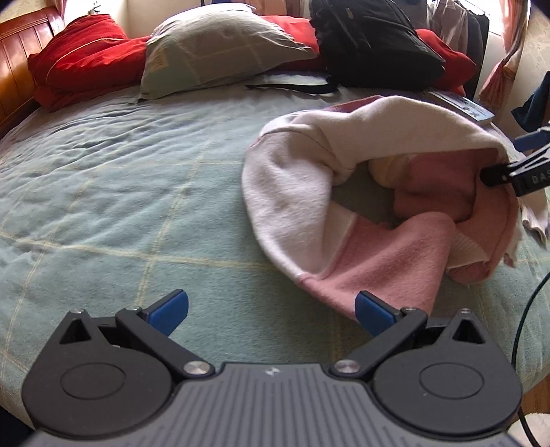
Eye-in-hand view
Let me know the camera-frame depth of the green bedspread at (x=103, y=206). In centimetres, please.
Looks like 26.0 cm.
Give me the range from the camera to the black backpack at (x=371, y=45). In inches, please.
I'd say 17.1 in.
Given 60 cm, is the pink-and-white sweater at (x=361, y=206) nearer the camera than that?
Yes.
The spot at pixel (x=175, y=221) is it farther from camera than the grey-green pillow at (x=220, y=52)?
No.
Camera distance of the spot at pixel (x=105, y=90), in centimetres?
59.5 cm or so.
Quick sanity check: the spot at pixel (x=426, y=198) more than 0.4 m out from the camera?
No.
